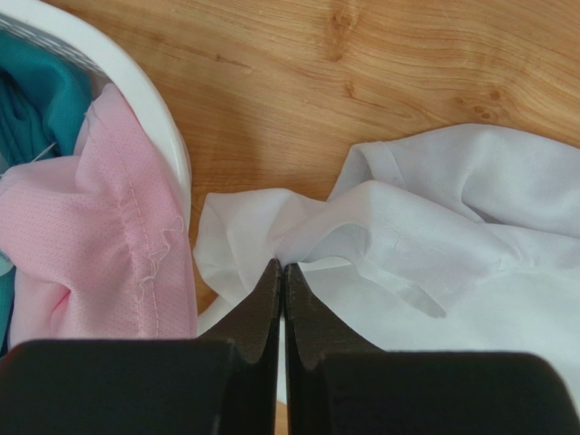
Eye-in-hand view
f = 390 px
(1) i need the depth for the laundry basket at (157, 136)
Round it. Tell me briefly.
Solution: That's 15 cm.
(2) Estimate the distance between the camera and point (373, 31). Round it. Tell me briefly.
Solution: 21 cm from the camera.
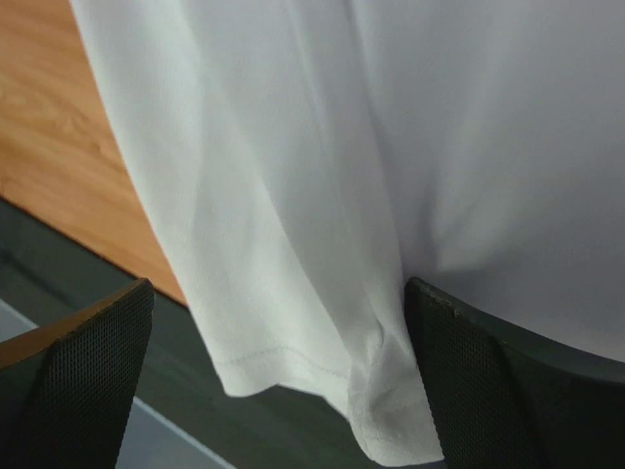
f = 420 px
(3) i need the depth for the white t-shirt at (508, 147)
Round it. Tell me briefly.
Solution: That's 12 cm.
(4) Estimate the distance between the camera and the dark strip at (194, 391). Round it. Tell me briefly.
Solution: 26 cm from the camera.
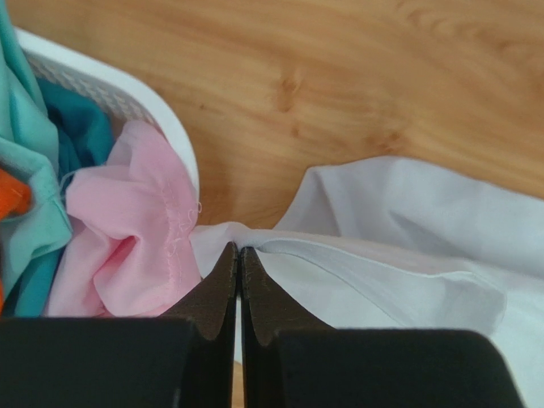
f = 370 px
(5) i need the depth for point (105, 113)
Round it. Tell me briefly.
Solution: That's 27 cm.
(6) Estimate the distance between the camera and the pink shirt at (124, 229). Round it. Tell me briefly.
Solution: 16 cm from the camera.
